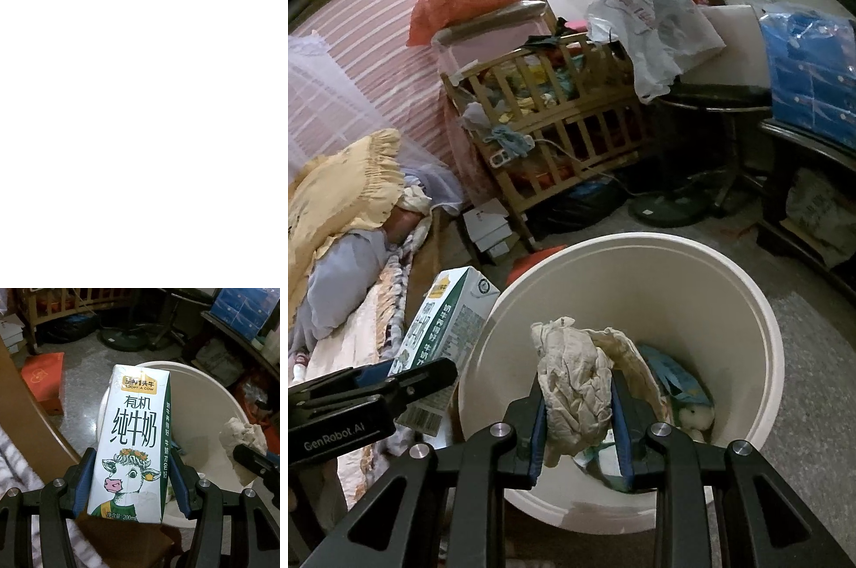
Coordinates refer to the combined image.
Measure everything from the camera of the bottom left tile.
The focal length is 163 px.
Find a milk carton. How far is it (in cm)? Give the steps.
Pixel: (135, 441)
Edge pixels: (98, 439), (169, 449)
Span in the image = √((169 - 98)² + (449 - 439)²) = 72 px
Physical span ≈ 4.7 cm
Depth = focal length × physical span / span in the image = 163 × 4.7 / 72 = 10.6 cm
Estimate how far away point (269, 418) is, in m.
0.664
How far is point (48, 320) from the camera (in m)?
0.738
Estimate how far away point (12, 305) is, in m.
0.773
